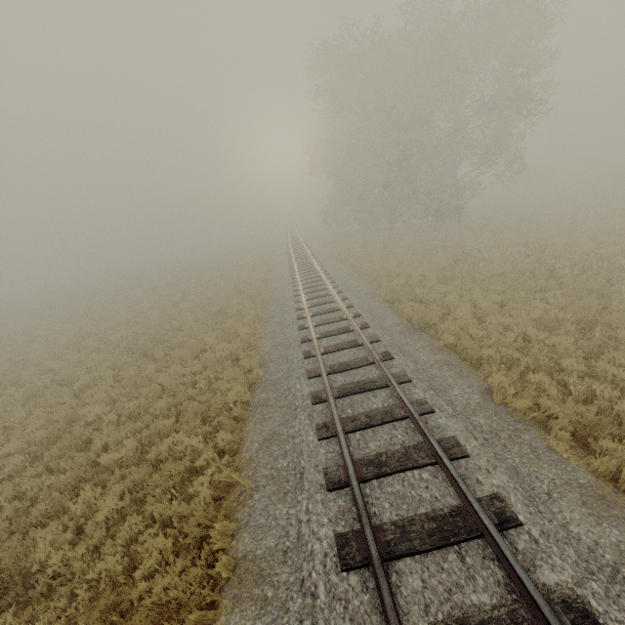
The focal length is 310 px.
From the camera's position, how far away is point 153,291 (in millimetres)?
29312

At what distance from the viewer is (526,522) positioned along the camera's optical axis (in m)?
4.20

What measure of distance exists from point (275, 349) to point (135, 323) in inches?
498

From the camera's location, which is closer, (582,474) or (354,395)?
(582,474)

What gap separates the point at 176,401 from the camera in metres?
9.74

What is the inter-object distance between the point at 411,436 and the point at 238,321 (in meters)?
10.9

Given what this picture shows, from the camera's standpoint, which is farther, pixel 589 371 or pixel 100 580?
pixel 589 371

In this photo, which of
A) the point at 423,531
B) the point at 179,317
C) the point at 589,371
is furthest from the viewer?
the point at 179,317

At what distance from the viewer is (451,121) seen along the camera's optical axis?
23.0 meters

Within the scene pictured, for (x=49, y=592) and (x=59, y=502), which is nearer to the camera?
(x=49, y=592)

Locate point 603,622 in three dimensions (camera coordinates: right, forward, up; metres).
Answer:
(2.97, 3.20, -3.17)

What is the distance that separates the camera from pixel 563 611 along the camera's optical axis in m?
3.29

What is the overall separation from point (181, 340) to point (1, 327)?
2236 centimetres

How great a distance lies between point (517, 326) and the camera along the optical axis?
384 inches

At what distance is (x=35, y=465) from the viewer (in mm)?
8375

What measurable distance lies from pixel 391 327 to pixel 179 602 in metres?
8.94

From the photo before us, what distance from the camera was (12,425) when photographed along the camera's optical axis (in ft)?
35.0

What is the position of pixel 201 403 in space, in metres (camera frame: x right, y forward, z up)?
(-3.39, 9.56, -2.79)

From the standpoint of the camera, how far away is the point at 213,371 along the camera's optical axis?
35.8 feet

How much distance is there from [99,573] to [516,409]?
8.24 m

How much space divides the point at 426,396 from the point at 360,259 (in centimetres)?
1793

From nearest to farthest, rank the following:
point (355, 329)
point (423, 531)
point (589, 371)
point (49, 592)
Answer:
point (423, 531)
point (49, 592)
point (589, 371)
point (355, 329)
